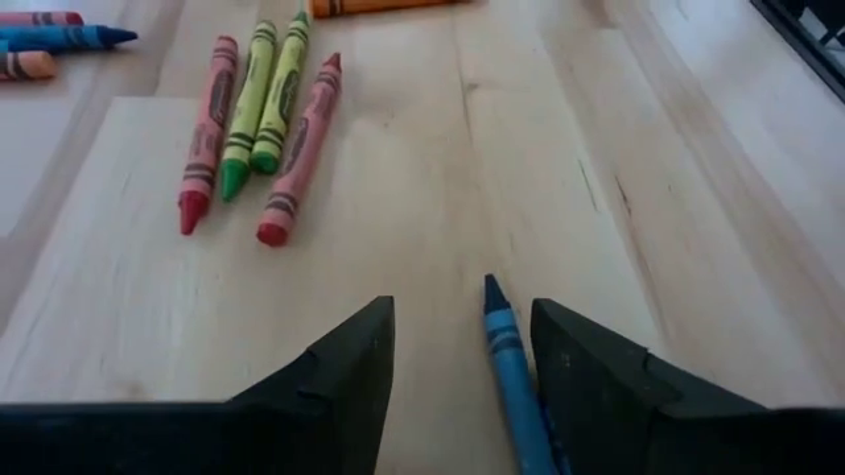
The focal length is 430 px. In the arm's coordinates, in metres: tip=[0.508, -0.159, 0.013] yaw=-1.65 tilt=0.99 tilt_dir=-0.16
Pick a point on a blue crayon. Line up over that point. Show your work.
Blue crayon: pixel (530, 436)
Spot straight below the gripper: (457, 334)
Error right in the image: about 0.015 m
Error up in the image: about -0.027 m
Image right, in the arm's axes = (cos(yaw), sin(yaw)) = (cos(-1.65), sin(-1.65)) = (-0.079, -0.997)
Image up, in the arm's axes = (-sin(yaw), cos(yaw)) = (0.997, -0.079)
Move = error right * image right + error up * image up = 0.015 * (-0.079, -0.997) + (-0.027) * (0.997, -0.079) = (-0.028, -0.013) m
Target = tip + move = (0.508, -0.159) + (-0.028, -0.013) = (0.480, -0.172) m
Distance to move = sqrt((-0.028)^2 + (-0.013)^2) = 0.031 m
Lined up already (within 0.02 m)? 0.031 >= 0.02, so no
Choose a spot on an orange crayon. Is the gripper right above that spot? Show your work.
Orange crayon: pixel (28, 65)
Spot straight below the gripper: (457, 334)
Error right in the image: about -0.153 m
Error up in the image: about 0.093 m
Image right, in the arm's axes = (cos(yaw), sin(yaw)) = (cos(-1.65), sin(-1.65)) = (-0.079, -0.997)
Image up, in the arm's axes = (-sin(yaw), cos(yaw)) = (0.997, -0.079)
Move = error right * image right + error up * image up = -0.153 * (-0.079, -0.997) + 0.093 * (0.997, -0.079) = (0.105, 0.145) m
Target = tip + move = (0.508, -0.159) + (0.105, 0.145) = (0.613, -0.014) m
Distance to move = sqrt(0.105^2 + 0.145^2) = 0.179 m
Lined up (within 0.02 m)? 0.179 >= 0.02, so no
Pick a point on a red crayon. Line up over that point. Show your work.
Red crayon: pixel (304, 152)
Spot straight below the gripper: (457, 334)
Error right in the image: about -0.050 m
Error up in the image: about 0.059 m
Image right, in the arm's axes = (cos(yaw), sin(yaw)) = (cos(-1.65), sin(-1.65)) = (-0.079, -0.997)
Image up, in the arm's axes = (-sin(yaw), cos(yaw)) = (0.997, -0.079)
Move = error right * image right + error up * image up = -0.050 * (-0.079, -0.997) + 0.059 * (0.997, -0.079) = (0.063, 0.045) m
Target = tip + move = (0.508, -0.159) + (0.063, 0.045) = (0.571, -0.114) m
Distance to move = sqrt(0.063^2 + 0.045^2) = 0.077 m
Lined up already (within 0.02 m)? 0.077 >= 0.02, so no
